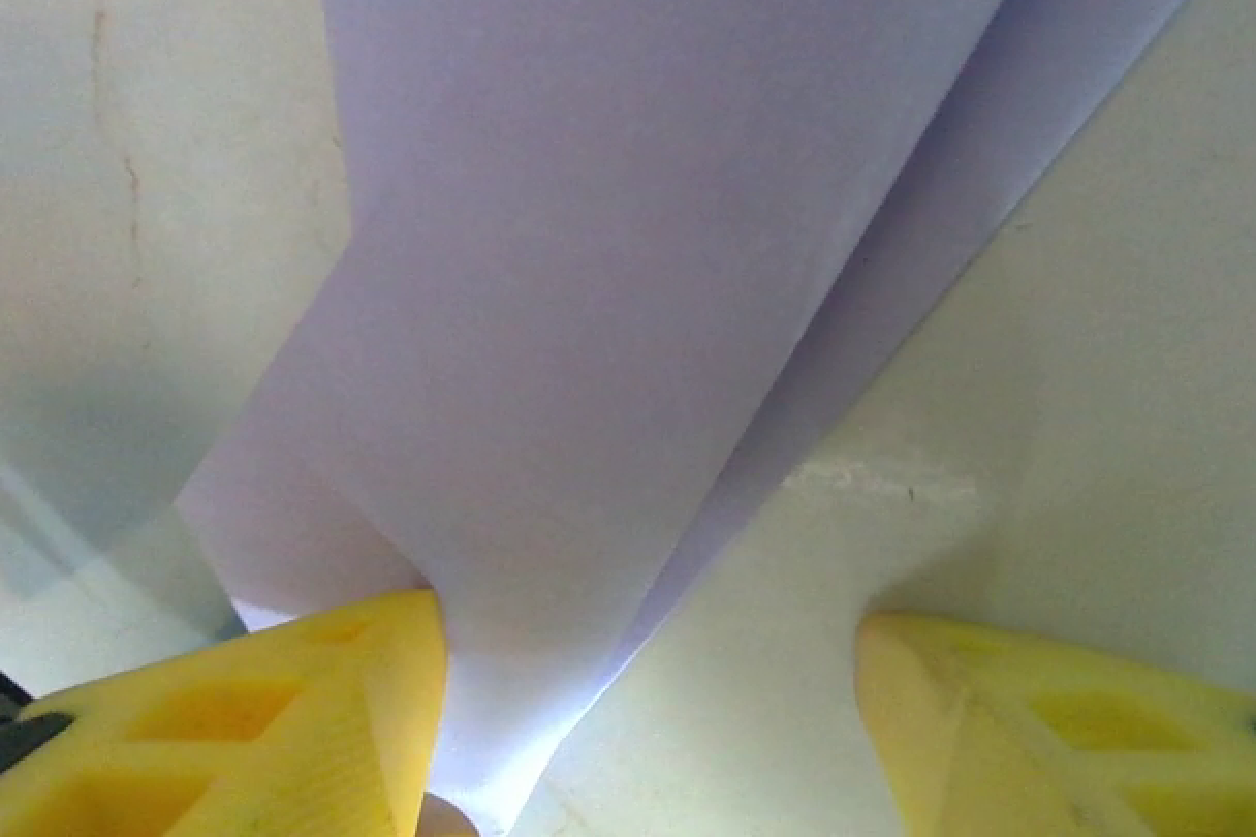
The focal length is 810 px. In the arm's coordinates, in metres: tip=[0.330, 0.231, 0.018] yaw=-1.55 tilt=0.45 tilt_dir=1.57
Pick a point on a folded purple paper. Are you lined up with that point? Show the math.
Folded purple paper: pixel (620, 257)
Going straight down, the gripper lands at: (691, 595)
Offset right in the picture: about -0.005 m
Offset up in the picture: about 0.045 m
Picture right, in the arm's axes = (cos(yaw), sin(yaw)) = (cos(-1.55), sin(-1.55)) = (0.021, -1.000)
Picture up, in the arm's axes = (-sin(yaw), cos(yaw)) = (1.000, 0.021)
Move = offset right * picture right + offset up * picture up = -0.005 * (0.021, -1.000) + 0.045 * (1.000, 0.021) = (0.045, 0.006) m
Target = tip + move = (0.330, 0.231) + (0.045, 0.006) = (0.375, 0.237) m
Distance to move = sqrt(0.045^2 + 0.006^2) = 0.045 m
Lined up (within 0.02 m)? 0.045 >= 0.02, so no
